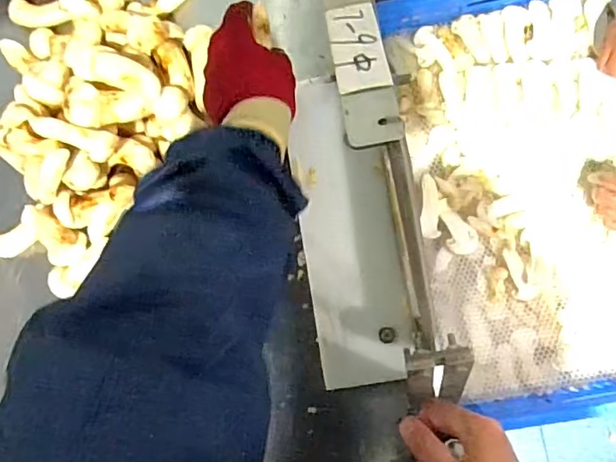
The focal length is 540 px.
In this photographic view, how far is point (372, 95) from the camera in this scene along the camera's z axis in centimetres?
29.7

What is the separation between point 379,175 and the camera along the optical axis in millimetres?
553

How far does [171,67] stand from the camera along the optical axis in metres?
0.572

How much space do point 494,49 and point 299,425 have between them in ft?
1.914

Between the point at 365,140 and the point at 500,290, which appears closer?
the point at 365,140

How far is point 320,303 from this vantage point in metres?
0.559

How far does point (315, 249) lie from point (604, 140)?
48.8 cm

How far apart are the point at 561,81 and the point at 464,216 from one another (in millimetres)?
242

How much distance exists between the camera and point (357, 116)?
293 millimetres

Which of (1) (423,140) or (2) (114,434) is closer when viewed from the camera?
(2) (114,434)

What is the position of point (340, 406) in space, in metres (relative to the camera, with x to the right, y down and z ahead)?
(0.034, 0.183, 0.570)

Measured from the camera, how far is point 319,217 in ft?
1.824

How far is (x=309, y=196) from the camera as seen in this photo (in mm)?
559

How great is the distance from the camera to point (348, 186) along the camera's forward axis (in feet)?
1.821

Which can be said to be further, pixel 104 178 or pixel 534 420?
pixel 534 420

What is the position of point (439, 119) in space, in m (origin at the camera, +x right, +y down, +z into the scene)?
(0.191, -0.162, 0.782)

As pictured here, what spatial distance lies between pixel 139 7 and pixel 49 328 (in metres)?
0.438

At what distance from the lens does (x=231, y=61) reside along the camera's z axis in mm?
517

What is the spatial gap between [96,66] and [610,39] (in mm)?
653

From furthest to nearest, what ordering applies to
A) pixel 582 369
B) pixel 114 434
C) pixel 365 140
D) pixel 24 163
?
pixel 582 369 > pixel 24 163 > pixel 365 140 > pixel 114 434

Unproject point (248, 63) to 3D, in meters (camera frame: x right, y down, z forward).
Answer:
(-0.057, -0.161, 0.518)

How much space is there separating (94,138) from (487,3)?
58.3 centimetres

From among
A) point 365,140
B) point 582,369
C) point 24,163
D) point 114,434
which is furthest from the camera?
point 582,369
